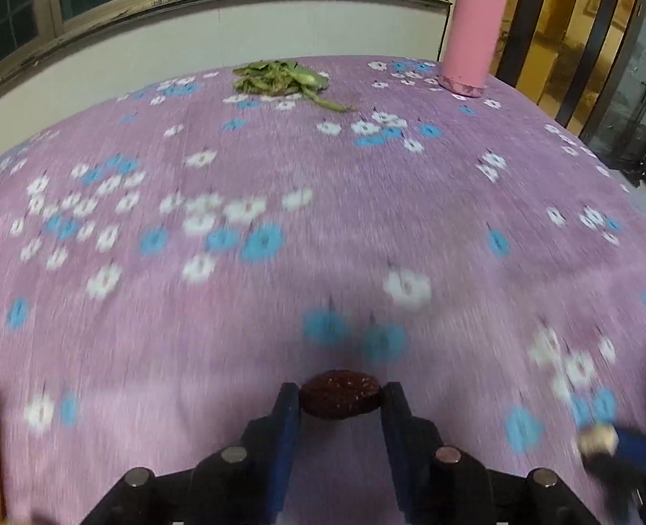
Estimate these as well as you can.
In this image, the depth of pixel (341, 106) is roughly 11.9 inches.
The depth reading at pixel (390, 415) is 3.7 inches.
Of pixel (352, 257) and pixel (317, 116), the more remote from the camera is pixel (317, 116).
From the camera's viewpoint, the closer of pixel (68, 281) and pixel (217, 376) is pixel (217, 376).
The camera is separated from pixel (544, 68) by 32.3 inches.
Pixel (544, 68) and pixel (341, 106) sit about 42.4 inches from each other.
